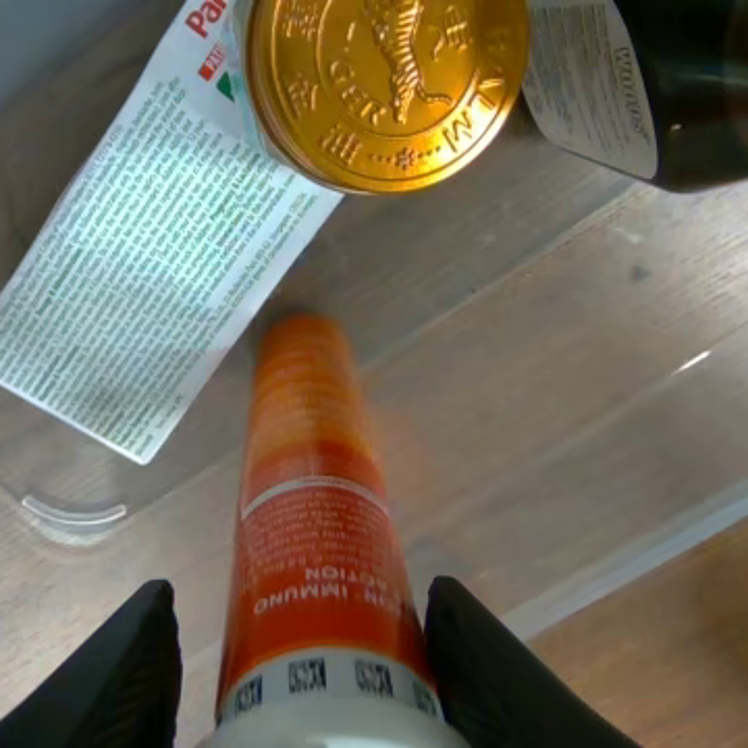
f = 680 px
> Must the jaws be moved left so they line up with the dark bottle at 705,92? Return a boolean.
False
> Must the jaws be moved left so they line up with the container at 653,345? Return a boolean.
False
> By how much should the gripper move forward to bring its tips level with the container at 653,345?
Approx. 120 millimetres.
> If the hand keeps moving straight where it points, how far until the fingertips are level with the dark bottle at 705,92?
Approx. 37 millimetres.
